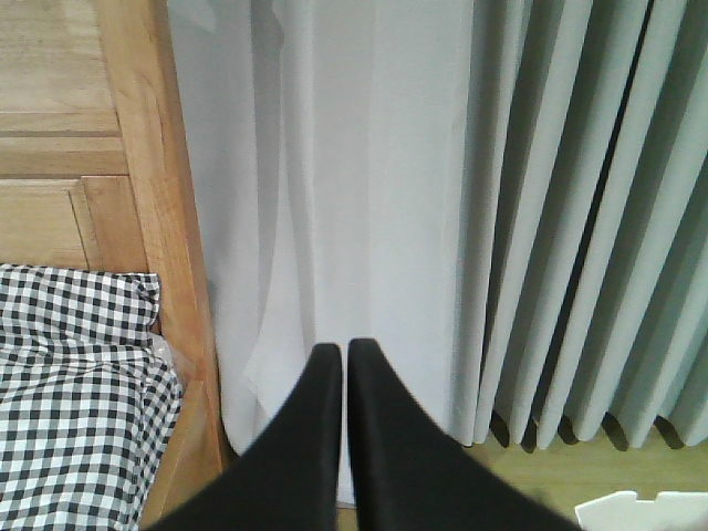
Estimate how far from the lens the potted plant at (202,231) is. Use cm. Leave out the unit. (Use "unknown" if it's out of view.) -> unknown
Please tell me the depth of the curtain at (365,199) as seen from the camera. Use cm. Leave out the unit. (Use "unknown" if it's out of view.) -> 83.6
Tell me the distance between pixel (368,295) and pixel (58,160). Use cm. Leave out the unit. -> 48.7
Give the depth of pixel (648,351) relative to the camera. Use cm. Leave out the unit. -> 113.8
